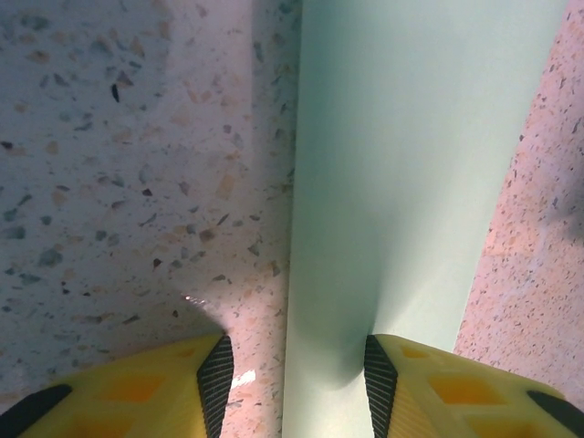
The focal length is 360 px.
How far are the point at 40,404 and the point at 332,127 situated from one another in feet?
0.240

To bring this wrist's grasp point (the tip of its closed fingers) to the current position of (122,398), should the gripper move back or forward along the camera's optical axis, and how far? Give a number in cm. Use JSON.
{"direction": "back", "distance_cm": 3.3}

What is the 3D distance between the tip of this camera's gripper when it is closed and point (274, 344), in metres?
0.010

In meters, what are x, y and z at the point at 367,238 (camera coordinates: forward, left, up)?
(0.094, -0.020, -0.005)

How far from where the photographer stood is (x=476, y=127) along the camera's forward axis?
0.103 metres

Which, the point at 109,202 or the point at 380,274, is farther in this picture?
the point at 380,274

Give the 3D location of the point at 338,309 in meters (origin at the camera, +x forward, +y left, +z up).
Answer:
(0.098, -0.013, -0.025)

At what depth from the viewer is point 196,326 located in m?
0.086

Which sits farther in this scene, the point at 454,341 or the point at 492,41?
the point at 454,341

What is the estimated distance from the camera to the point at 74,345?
73mm

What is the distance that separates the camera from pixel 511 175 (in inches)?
4.98

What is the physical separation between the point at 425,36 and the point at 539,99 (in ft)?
0.211

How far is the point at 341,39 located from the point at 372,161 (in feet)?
0.092

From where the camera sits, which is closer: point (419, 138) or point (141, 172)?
point (141, 172)

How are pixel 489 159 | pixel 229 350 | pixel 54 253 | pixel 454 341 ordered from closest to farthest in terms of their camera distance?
pixel 54 253 < pixel 229 350 < pixel 489 159 < pixel 454 341

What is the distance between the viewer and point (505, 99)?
10.6 centimetres

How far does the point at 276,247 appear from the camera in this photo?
88 mm

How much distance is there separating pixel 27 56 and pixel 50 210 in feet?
0.081

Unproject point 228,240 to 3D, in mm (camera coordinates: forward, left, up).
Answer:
(81, 14, -5)

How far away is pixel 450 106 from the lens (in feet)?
0.307

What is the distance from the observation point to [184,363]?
0.070 metres

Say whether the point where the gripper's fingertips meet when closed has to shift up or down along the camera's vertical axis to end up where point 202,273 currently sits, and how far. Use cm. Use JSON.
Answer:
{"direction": "up", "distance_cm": 2.2}

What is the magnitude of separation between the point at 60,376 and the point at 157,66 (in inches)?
2.60

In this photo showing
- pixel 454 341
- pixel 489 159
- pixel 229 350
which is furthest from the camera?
pixel 454 341

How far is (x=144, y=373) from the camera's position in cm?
6.7

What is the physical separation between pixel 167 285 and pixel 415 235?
7.0cm

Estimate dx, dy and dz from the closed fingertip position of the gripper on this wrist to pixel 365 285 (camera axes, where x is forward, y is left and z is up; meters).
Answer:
(0.006, -0.019, 0.016)
